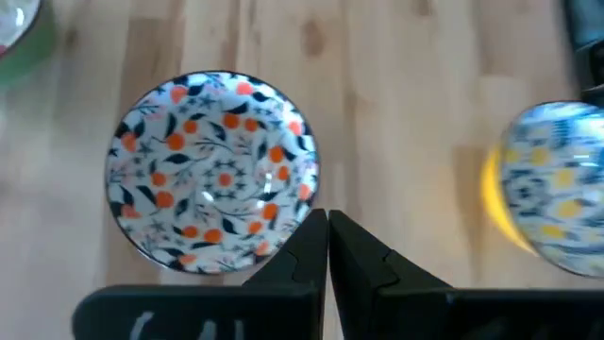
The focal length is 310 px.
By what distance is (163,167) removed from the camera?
201 mm

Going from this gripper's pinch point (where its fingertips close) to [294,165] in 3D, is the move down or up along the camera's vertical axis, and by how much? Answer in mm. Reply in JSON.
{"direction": "up", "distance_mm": 24}

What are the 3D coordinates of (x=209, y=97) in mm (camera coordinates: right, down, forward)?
(-60, -47, 192)

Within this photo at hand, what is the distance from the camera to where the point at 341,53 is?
26.4 cm

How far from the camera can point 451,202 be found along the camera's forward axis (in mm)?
249

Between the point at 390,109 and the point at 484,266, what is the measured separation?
0.486 feet

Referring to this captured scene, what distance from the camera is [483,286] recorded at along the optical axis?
238 millimetres

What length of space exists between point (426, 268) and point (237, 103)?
0.610 feet

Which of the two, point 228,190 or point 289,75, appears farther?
point 289,75

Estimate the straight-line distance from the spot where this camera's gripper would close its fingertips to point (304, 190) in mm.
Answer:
80

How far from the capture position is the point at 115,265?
0.686 feet

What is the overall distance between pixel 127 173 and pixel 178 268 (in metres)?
0.065

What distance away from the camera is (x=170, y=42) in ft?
0.809

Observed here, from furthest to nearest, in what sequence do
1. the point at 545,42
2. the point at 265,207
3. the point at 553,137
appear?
the point at 545,42
the point at 553,137
the point at 265,207

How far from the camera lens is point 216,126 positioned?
8.17 inches

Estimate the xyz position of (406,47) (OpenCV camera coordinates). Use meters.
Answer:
(0.092, -0.112, 0.273)

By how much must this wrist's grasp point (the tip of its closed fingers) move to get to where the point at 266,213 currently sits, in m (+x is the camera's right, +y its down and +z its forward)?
(-0.037, 0.010, 0.106)

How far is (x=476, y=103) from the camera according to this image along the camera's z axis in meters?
0.270

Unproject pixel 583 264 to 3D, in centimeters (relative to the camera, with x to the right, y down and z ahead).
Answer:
(18.8, 6.2, 20.3)

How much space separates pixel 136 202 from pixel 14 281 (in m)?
0.108

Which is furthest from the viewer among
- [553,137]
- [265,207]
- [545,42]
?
[545,42]

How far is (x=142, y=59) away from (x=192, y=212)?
0.131m

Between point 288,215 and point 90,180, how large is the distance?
14.7 centimetres

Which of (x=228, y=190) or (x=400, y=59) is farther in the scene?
(x=400, y=59)

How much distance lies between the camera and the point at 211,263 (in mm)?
174

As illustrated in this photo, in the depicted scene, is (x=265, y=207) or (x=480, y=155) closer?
(x=265, y=207)

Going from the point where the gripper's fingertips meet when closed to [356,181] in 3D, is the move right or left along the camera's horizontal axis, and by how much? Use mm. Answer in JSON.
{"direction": "right", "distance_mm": 31}
